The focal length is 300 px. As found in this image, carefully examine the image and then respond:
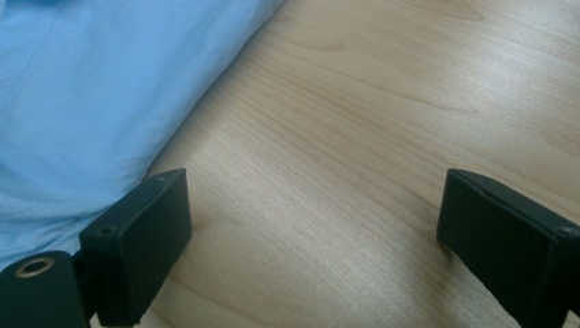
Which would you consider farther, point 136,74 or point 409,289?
point 136,74

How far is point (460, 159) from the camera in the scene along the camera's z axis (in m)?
0.113

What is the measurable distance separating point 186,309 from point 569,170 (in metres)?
0.143

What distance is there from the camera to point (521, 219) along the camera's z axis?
0.061 meters

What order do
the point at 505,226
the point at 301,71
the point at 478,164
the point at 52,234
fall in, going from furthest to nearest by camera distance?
1. the point at 301,71
2. the point at 478,164
3. the point at 52,234
4. the point at 505,226

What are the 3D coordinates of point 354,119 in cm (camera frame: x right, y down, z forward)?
(2.7, -1.8, 12.2)

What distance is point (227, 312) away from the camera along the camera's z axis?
0.088 metres

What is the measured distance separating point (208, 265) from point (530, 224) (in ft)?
0.276

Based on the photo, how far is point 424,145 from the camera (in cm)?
11.6

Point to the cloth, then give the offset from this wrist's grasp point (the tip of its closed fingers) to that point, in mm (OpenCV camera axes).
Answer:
[103, 88], offset (-82, -36, 4)

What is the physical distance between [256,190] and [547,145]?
0.114 meters

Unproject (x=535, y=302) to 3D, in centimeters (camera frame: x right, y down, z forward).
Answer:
(4.9, 2.8, 5.9)

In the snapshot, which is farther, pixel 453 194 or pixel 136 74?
pixel 136 74

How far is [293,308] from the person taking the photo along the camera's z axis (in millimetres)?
88

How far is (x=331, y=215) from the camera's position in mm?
102

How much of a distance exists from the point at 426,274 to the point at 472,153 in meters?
0.052

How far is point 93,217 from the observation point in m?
0.093

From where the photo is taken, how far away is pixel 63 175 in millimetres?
97
